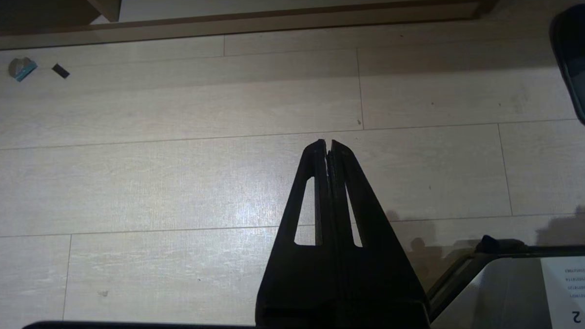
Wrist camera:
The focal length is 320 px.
So how far away from us is the spot at pixel (x=184, y=212) in this picture? Reply in plain English.
=> Looking through the camera, the spot at pixel (x=184, y=212) is about 678 mm away.
Find the depth of the spot at pixel (x=416, y=86). Reply in plain English.
=> From the lens, the spot at pixel (x=416, y=86) is about 691 mm away.
Tell me how far into the scene the spot at pixel (x=145, y=153) sits, measured from the camera. Reply in plain English.
=> The spot at pixel (x=145, y=153) sits 710 mm from the camera.
How far is the spot at pixel (x=237, y=101) away from the spot at pixel (x=571, y=155)? Reply in plain English.
=> Going straight from the spot at pixel (x=237, y=101) to the spot at pixel (x=571, y=155) covers 720 mm.
The spot at pixel (x=571, y=155): less than 1200 mm from camera? Reply YES or NO.
=> YES
If I'm looking through this camera, how far away is the spot at pixel (x=325, y=99)? Reply in plain English.
=> The spot at pixel (x=325, y=99) sits 702 mm from the camera.
